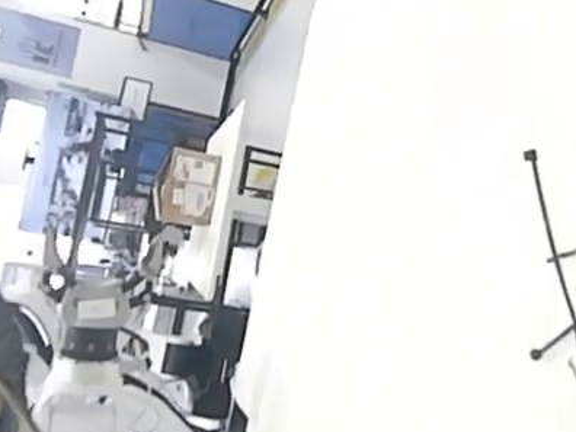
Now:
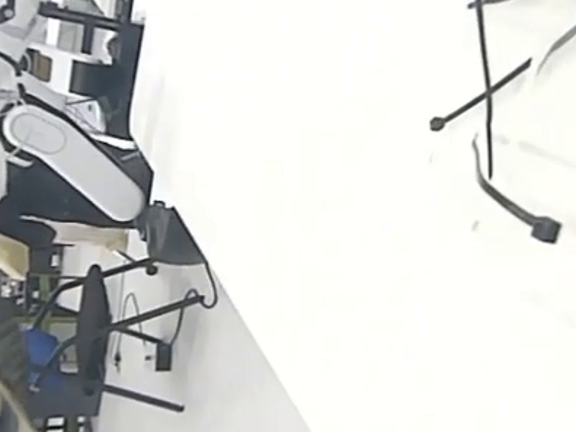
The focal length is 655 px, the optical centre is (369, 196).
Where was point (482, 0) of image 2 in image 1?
[557, 256]
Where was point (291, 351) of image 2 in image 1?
out of view
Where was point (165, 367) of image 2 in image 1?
out of view
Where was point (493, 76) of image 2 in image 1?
out of view
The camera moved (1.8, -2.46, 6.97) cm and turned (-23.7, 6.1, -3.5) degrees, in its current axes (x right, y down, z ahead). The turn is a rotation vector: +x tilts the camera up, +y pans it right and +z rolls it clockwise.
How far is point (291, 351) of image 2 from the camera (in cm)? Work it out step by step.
Match in image 1: out of view, so can't triangulate
Estimated depth: about 34.1 cm
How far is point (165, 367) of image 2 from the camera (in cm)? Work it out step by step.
Match in image 1: out of view, so can't triangulate
Estimated depth: about 314.3 cm
